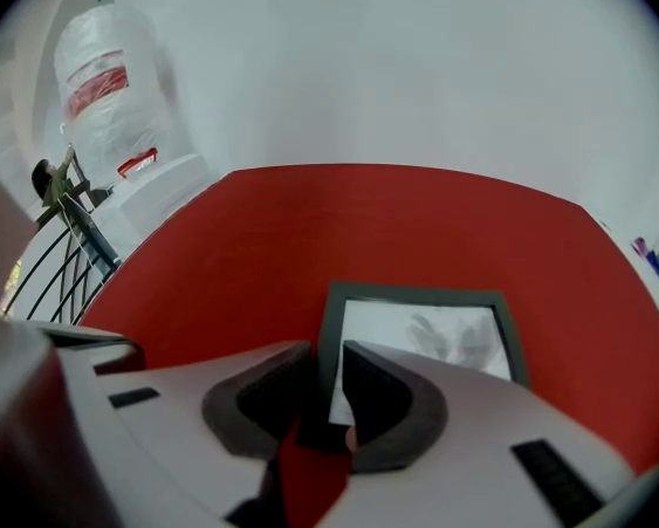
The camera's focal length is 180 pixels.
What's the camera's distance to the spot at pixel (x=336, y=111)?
~316 mm.
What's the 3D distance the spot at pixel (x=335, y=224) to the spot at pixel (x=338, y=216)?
~20 mm.
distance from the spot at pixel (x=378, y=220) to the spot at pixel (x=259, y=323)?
~184 mm.
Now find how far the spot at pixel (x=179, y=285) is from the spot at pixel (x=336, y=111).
~439 mm.
